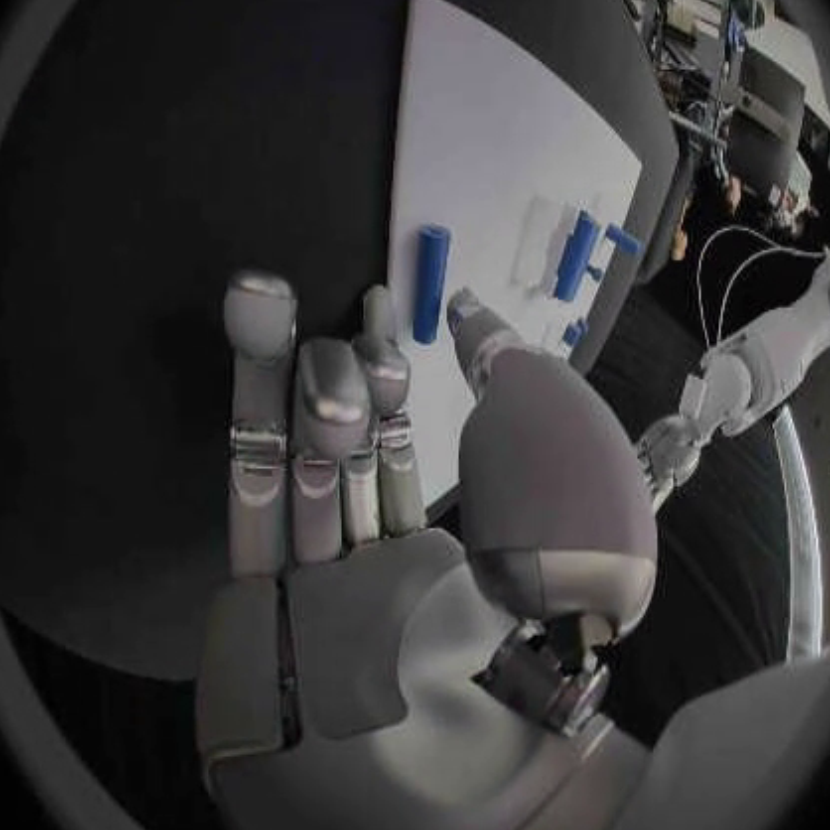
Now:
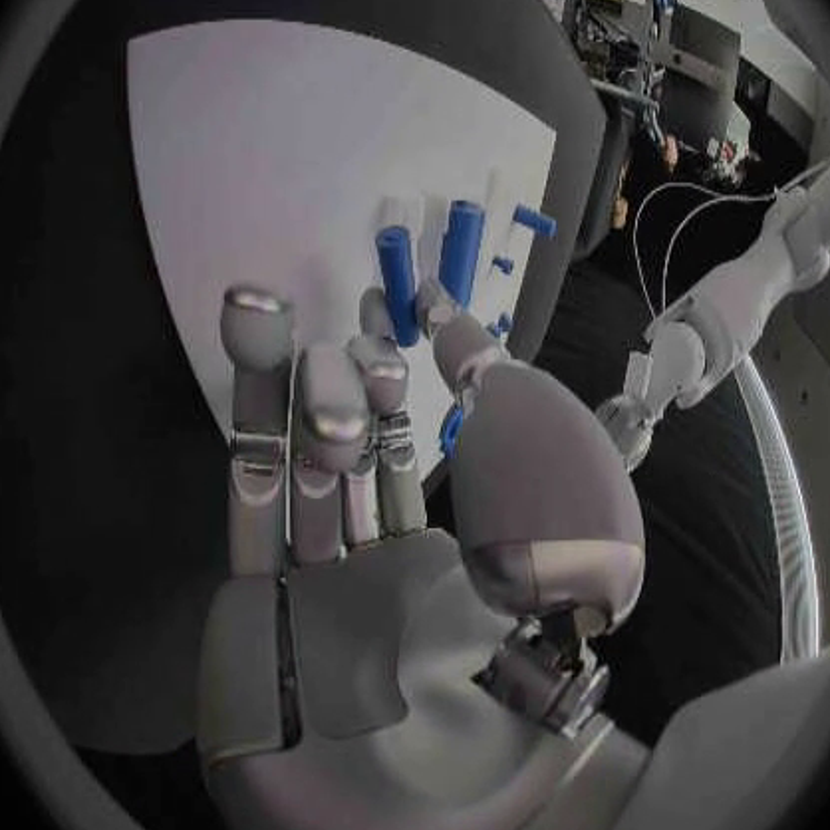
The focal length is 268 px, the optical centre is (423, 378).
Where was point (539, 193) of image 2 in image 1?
[621, 212]
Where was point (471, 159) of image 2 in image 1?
[589, 173]
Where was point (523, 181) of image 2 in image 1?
[615, 199]
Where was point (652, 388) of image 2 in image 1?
[703, 411]
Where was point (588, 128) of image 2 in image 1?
[664, 155]
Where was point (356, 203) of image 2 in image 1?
[522, 185]
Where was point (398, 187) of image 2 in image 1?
[546, 182]
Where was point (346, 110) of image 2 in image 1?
[530, 112]
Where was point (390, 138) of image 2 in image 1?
[549, 142]
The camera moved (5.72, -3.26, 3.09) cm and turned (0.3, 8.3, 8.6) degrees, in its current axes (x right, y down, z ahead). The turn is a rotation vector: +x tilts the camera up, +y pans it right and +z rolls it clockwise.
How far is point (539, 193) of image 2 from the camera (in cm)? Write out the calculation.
Match in image 1: (621, 212)
Lens distortion: too large to triangulate
Estimated depth ~ 27.8 cm
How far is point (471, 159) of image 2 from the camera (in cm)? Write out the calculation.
Match in image 1: (589, 173)
Lens distortion: too large to triangulate
Estimated depth ~ 16.3 cm
